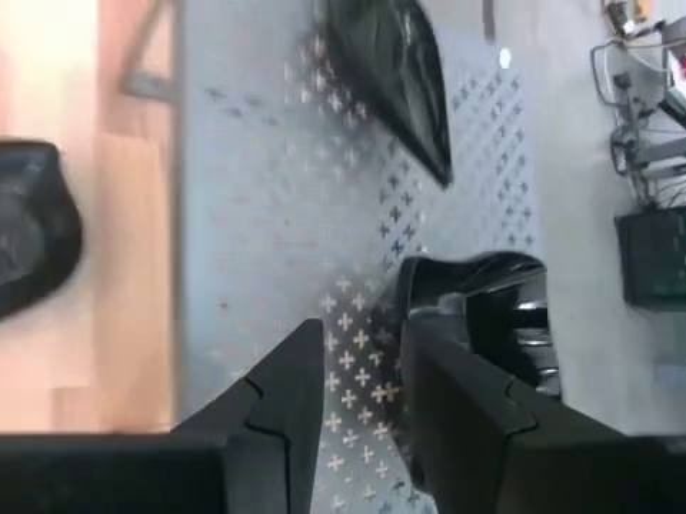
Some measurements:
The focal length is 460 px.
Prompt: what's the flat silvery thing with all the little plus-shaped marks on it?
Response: it looks like a metal sheet or panel with a pattern of small crosses.

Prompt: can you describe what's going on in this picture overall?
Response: a pair of dark gripper jaws points at a shiny grey surface patterned with small crosses, where a couple of glossy black objects are sitting. there's a light wooden surface with another black item on the left. over on the right, past the grey surface, there are some cables and equipment.

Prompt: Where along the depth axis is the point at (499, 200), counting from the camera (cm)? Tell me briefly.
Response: Somewhere near 26.1 cm.

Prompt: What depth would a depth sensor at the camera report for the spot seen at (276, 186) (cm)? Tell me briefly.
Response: 17.9 cm or so.

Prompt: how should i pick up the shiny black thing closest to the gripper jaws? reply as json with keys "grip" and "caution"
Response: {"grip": "pinch it gently by an exposed edge or rim", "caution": "the surface looks smooth and glossy, so it may slip; close slowly and check the hold before lifting"}

